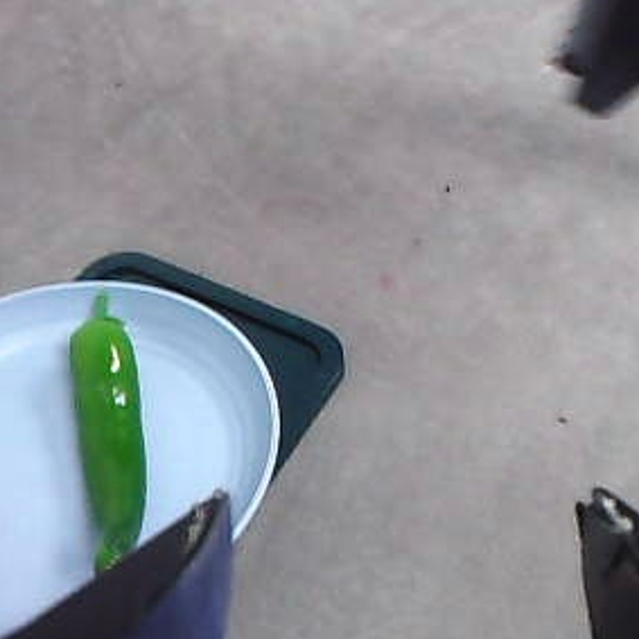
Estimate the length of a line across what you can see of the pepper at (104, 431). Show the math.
True size ~ 2.8 cm
Edges: (80, 434), (141, 428)
Size in pixels = sqrt((141 - 80)**2 + (434 - 428)**2) = 61 px
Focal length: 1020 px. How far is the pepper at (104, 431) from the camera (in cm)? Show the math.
Depth = focal length * true size / size in pixels = 1020 * 2.8 / 61 = 46.8 cm
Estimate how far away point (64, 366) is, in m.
0.537
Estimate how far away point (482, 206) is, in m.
0.631
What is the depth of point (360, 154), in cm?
66.1
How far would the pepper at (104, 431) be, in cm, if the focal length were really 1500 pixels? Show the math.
Depth = focal length * true size / size in pixels = 1500 * 2.8 / 61 = 68.9 cm
